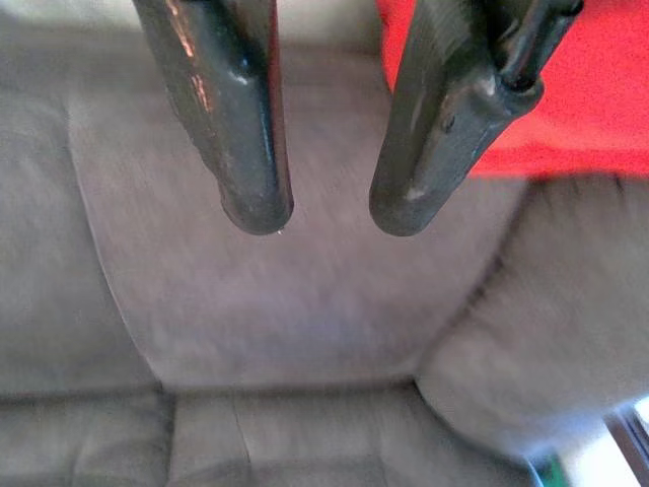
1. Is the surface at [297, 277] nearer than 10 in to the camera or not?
nope
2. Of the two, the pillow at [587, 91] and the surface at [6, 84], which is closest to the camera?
the pillow at [587, 91]
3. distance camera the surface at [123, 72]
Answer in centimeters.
42.5 cm
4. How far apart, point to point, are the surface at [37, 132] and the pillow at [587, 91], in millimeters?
479 mm
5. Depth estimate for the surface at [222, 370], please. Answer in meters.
0.657 m
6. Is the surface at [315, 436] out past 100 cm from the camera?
nope
